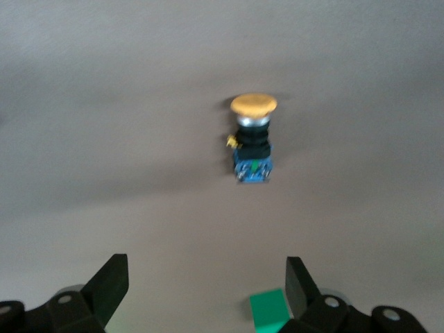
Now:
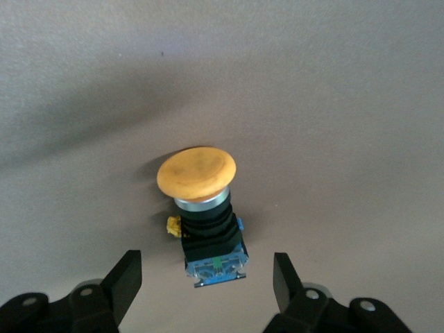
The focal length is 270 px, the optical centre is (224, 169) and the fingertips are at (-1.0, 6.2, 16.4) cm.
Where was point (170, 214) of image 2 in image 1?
[230, 134]
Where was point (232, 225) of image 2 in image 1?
[266, 143]
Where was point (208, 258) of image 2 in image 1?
[250, 160]
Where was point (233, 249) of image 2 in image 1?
[265, 157]
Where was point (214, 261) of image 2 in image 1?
[253, 163]
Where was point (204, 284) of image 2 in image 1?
[243, 182]
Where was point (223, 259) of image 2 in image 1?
[258, 163]
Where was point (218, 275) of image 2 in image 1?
[253, 175]
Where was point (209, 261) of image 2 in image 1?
[250, 162]
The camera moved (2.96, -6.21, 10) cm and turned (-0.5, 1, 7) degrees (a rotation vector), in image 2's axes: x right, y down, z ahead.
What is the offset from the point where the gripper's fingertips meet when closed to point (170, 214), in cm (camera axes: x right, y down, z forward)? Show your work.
Same point in image 1: (230, 134)
Lens distortion: small
With the camera's turn undone = (230, 134) rotated by (0.5, -1, -7) degrees = (221, 131)
Disparity in y = 131 - 214 = -83 px
Pixels from centre = 131 - 169 = -38 px
Depth = (focal length * move down - pixels from centre * move ahead) / disparity = (270 * (-6.21) - (-38) * 10) / (-83) = (-1676.7 - (-380)) / (-83) = -1296.7 / (-83) = 15.6 cm
Right of the camera = (x - centre x) * depth / focal length = (170 - 224) * 15.6 / 270 = -3.1 cm
Down from the camera = (y - centre y) * depth / focal length = (214 - 169) * 15.6 / 270 = 2.6 cm
From the fingertips = (right, down, depth) - fingertips = (-3.1, 2.6, 15.6) - (-1.0, 6.2, 16.4) = (-2.1, -3.6, -0.8) cm
Is that point where the fingertips would close? no
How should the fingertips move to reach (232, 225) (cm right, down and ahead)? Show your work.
Same point in image 1: (266, 143)
Lens distortion: small
With the camera's turn undone = (266, 143) rotated by (0.5, -1, -7) degrees = (258, 136)
Disparity in y = 136 - 225 = -89 px
Pixels from centre = 136 - 169 = -33 px
Depth = (focal length * move down - pixels from centre * move ahead) / disparity = (270 * (-6.21) - (-33) * 10) / (-89) = (-1676.7 - (-330)) / (-89) = -1346.7 / (-89) = 15.1 cm
Right of the camera = (x - centre x) * depth / focal length = (232 - 224) * 15.1 / 270 = 0.4 cm
Down from the camera = (y - centre y) * depth / focal length = (225 - 169) * 15.1 / 270 = 3.1 cm
From the fingertips = (right, down, depth) - fingertips = (0.4, 3.1, 15.1) - (-1.0, 6.2, 16.4) = (1.4, -3.1, -1.3) cm
Is that point where the fingertips would close? no
